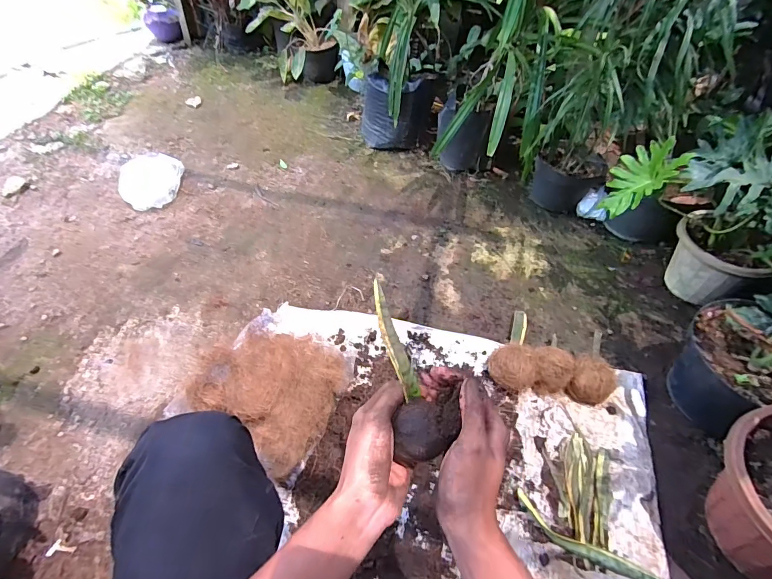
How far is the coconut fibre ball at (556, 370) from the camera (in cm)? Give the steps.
Endpoints: (550, 346), (550, 394)
True size ≈ 11.1 cm
Apparent size = 394 − 346 = 48 px
Focal length ≈ 400 px
Depth = focal length × true size / apparent size = 400 × 11.1 / 48 = 92.5 cm
